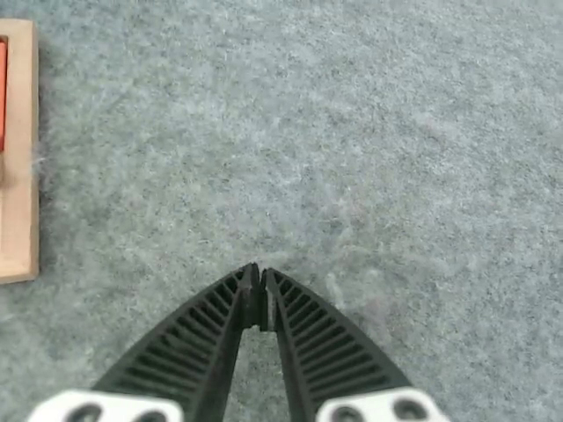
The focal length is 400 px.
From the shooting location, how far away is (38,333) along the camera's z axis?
14.8 centimetres

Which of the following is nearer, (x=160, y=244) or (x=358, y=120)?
(x=160, y=244)

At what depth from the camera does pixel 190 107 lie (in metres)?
0.200

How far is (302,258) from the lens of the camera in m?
0.182

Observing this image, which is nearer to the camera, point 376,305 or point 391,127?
point 376,305

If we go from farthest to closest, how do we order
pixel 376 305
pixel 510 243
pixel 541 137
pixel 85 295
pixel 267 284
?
pixel 541 137 > pixel 510 243 > pixel 376 305 > pixel 85 295 > pixel 267 284

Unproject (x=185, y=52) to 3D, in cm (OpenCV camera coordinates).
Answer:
(-4.9, -8.2, 21.2)

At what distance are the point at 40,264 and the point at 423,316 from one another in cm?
16.4

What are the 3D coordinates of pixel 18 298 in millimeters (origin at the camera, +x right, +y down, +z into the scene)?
(-98, 35, 151)

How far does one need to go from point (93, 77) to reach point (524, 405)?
0.824 feet

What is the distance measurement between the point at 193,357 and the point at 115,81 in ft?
0.498

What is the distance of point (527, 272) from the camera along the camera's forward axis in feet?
0.675

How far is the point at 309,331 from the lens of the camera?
0.335ft

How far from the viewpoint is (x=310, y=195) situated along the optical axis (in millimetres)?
196

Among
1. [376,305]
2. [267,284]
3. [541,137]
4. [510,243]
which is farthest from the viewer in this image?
[541,137]

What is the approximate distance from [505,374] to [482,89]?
6.55 inches

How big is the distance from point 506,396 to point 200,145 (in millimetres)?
181

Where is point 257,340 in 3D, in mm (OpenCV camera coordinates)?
(-8, 55, 164)

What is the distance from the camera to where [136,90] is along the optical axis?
0.647 ft

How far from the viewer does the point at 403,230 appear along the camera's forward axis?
0.200 meters

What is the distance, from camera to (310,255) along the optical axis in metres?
0.183

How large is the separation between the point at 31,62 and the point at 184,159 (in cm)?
7.8

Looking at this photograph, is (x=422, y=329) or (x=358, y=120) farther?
(x=358, y=120)
